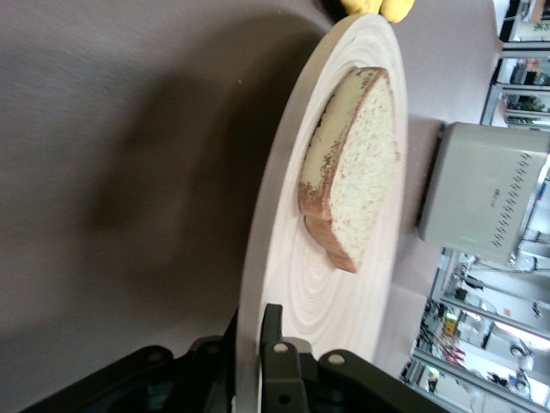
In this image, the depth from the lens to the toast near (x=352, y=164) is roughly 187 millimeters.
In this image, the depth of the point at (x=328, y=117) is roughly 171 millimeters.
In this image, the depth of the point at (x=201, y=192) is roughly 168 millimeters.
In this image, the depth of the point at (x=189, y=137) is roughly 153 millimeters.
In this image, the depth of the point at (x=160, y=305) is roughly 165 millimeters.
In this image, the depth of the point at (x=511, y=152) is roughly 568 millimeters.
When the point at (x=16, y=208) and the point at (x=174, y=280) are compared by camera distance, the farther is the point at (x=174, y=280).
